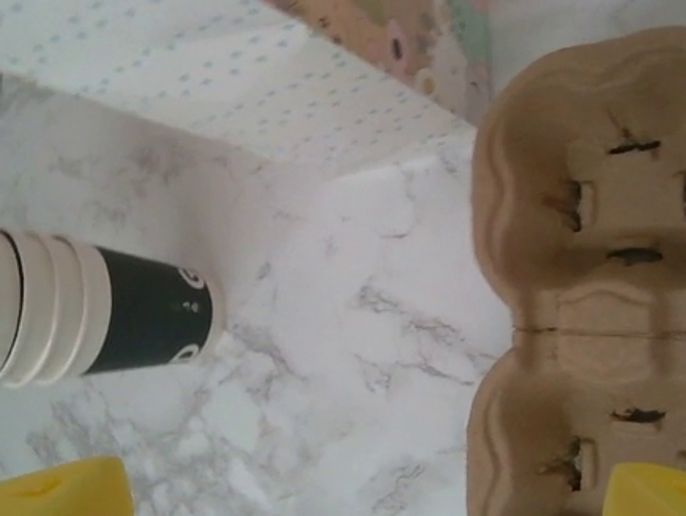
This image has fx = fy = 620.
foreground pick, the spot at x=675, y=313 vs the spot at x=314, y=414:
spot at x=675, y=313
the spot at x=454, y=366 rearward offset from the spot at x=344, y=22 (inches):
4
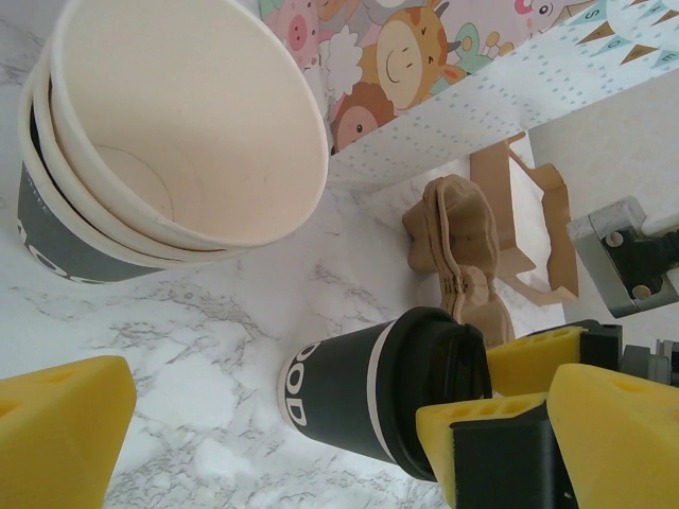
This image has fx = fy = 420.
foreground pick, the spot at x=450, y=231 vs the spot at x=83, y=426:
spot at x=83, y=426
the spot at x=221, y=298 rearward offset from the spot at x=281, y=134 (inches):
4
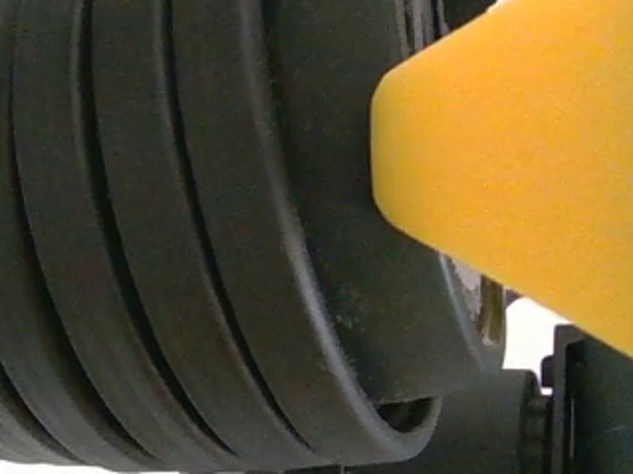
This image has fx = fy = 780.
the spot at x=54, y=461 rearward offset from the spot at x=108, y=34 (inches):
1
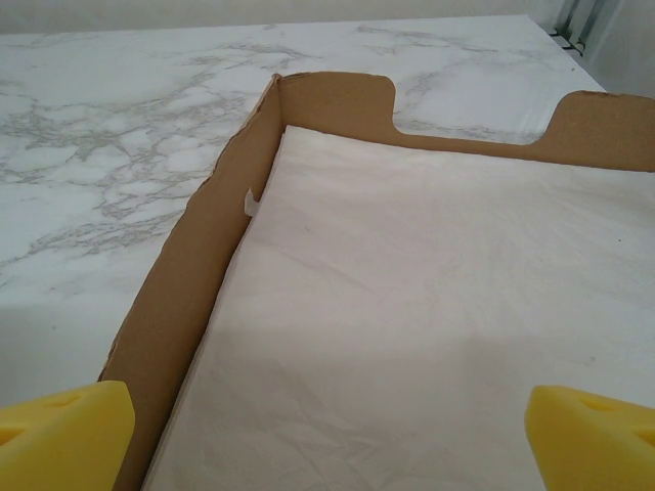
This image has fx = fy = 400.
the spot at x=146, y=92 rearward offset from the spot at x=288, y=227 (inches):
5
